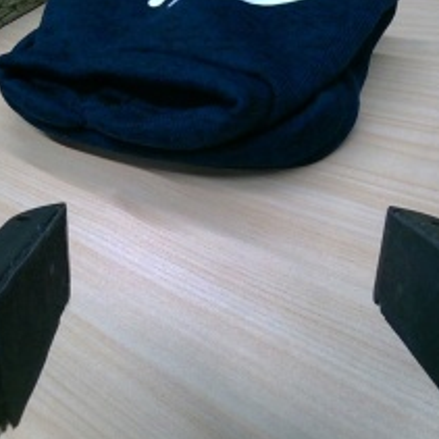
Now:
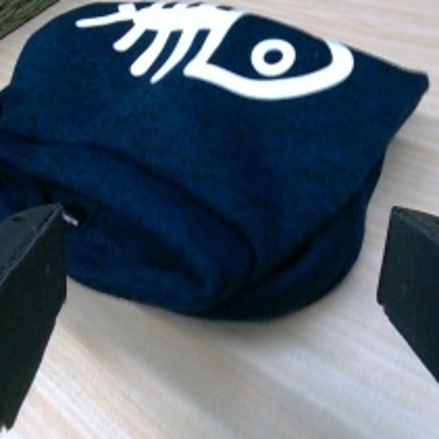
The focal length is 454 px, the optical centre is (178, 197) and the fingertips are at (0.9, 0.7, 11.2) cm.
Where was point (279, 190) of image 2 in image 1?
[287, 58]
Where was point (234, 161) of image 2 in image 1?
[249, 37]
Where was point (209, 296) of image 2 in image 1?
[240, 111]
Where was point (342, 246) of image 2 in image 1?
[342, 102]
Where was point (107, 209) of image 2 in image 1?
[142, 82]
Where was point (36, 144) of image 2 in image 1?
[71, 55]
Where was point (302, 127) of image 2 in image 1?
[302, 20]
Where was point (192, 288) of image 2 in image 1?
[224, 110]
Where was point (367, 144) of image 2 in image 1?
[356, 23]
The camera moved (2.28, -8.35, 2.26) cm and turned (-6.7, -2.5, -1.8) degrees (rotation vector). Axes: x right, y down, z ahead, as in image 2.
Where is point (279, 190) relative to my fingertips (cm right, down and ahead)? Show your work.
In image 1: (287, 58)
Lens distortion: small
Without the rotation = (287, 58) rotated by (6.7, 2.5, 1.8) degrees = (319, -1)
Parallax in y = -1 − 190 = -191 px
Pixels from centre = -1 − 197 = -198 px
Depth = (focal length × move down − pixels from centre × move ahead) ÷ parallax = (454 × (-8.35) − (-198) × 2.26) ÷ (-191) = (-3790.9 − (-447.48)) ÷ (-191) = -3343.42 ÷ (-191) = 17.5 cm
Right of the camera = (x − centre x) × depth ÷ focal length = (279 − 178) × 17.5 ÷ 454 = 3.9 cm
Down from the camera = (y − centre y) × depth ÷ focal length = (190 − 197) × 17.5 ÷ 454 = -0.3 cm
Offset = (right, down, depth) − fingertips = (3.9, -0.3, 17.5) − (0.9, 0.7, 11.2) = (3.0, -1.0, 6.3) cm
Between the fingers? no
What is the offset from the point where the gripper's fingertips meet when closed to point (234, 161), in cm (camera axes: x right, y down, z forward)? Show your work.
In image 1: (249, 37)
Lens distortion: small
Without the rotation = (249, 37) rotated by (6.7, 2.5, 1.8) degrees = (280, -24)
Parallax in y = -24 − 161 = -185 px
Pixels from centre = -24 − 197 = -221 px
Depth = (focal length × move down − pixels from centre × move ahead) ÷ parallax = (454 × (-8.35) − (-221) × 2.26) ÷ (-185) = (-3790.9 − (-499.46)) ÷ (-185) = -3291.44 ÷ (-185) = 17.8 cm
Right of the camera = (x − centre x) × depth ÷ focal length = (234 − 178) × 17.8 ÷ 454 = 2.2 cm
Down from the camera = (y − centre y) × depth ÷ focal length = (161 − 197) × 17.8 ÷ 454 = -1.4 cm
Offset = (right, down, depth) − fingertips = (2.2, -1.4, 17.8) − (0.9, 0.7, 11.2) = (1.3, -2.1, 6.6) cm
Between the fingers? no
